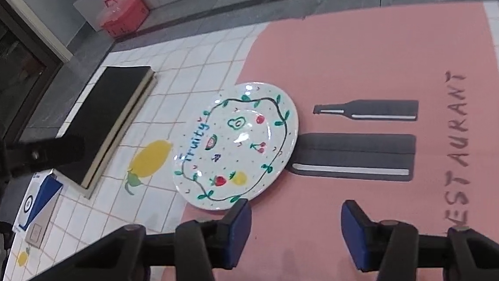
Input: the painted plate @ (237, 145), width
Answer in centimetres. A rough figure will do.
Output: I'd estimate 14 cm.
Input: Compute the depth of the black book @ (116, 98) in camera coordinates. Answer in centimetres. A rough figure will do.
Output: Approximately 44 cm.
